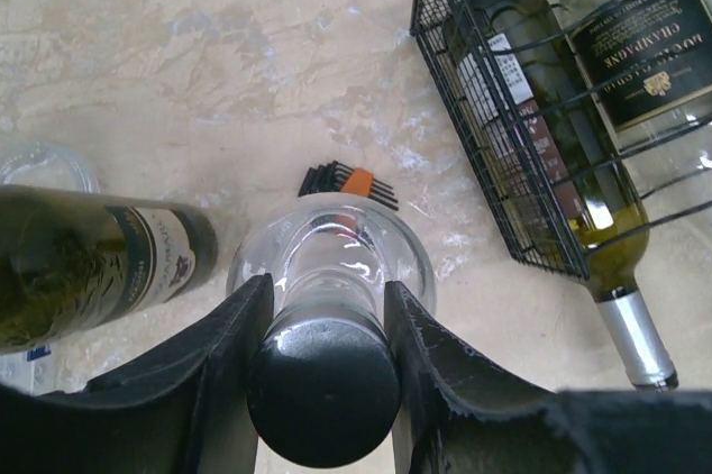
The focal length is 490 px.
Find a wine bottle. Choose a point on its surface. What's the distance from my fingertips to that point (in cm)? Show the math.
Where the fingertips would meet: at (330, 286), depth ≈ 14.8 cm
Wine bottle: at (21, 265), depth ≈ 18.8 cm
Forward = object depth - fingertip depth = 18.8 - 14.8 = 4.0 cm
Right of the fingertips ≈ -12.3 cm
Down from the fingertips ≈ -0.1 cm
Straight-line distance = sqrt(forward^2 + right^2 + down^2) = sqrt(4.0^2 + (-12.3)^2 + (-0.1)^2) = 12.9 cm
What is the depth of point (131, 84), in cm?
39.9
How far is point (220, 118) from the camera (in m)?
0.40
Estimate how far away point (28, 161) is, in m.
0.40
